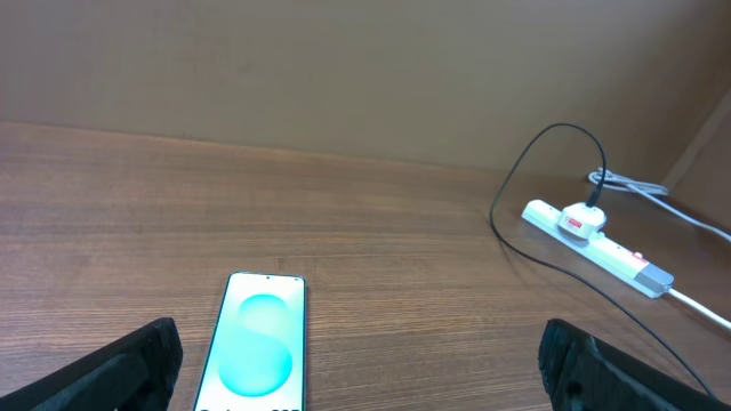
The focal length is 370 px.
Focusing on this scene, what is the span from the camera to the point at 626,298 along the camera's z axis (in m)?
0.454

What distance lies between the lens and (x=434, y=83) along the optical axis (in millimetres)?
625

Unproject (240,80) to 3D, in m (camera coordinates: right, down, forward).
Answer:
(-0.185, -0.185, 0.542)

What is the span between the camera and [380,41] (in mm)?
563

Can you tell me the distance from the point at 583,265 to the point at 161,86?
63.6cm

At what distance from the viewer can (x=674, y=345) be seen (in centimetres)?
39.6

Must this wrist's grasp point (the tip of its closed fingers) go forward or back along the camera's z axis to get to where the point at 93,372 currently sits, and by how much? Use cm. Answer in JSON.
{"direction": "back", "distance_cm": 3.1}

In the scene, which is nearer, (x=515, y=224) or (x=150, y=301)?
(x=150, y=301)

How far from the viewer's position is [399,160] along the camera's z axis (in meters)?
0.681

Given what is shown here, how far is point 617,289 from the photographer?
46.8 centimetres

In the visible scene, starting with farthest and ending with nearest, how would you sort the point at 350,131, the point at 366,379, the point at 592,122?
the point at 592,122
the point at 350,131
the point at 366,379

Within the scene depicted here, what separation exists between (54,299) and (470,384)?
0.329 meters

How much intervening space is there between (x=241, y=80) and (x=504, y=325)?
475 millimetres

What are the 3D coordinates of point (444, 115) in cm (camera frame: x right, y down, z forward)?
(14.0, -16.3, 66.3)

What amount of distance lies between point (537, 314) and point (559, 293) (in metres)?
0.063

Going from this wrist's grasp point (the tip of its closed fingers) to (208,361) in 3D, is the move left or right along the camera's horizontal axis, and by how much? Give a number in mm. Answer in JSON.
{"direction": "left", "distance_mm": 111}

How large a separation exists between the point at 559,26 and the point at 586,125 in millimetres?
230

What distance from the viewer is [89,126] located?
0.523 meters

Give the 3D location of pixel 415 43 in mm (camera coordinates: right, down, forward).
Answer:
(76, -255, 578)

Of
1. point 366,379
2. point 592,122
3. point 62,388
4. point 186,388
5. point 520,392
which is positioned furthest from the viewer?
point 592,122

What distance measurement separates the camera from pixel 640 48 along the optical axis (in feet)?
2.261

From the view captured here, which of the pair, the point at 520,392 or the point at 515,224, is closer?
the point at 520,392

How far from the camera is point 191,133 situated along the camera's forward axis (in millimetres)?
566

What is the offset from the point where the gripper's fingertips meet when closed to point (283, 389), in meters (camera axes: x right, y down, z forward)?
(-0.055, 0.090, 0.155)

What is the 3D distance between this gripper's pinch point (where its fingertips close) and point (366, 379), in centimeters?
20.9

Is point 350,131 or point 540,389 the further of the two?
point 350,131

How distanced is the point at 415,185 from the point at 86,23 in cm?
49.3
